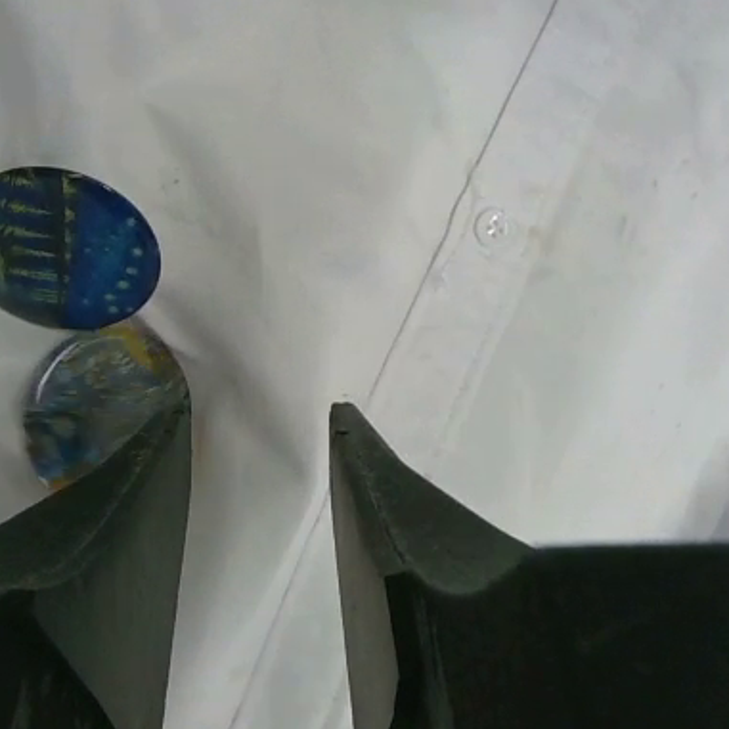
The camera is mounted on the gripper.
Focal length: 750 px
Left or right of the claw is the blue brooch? Left
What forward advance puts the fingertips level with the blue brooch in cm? 4.3 cm
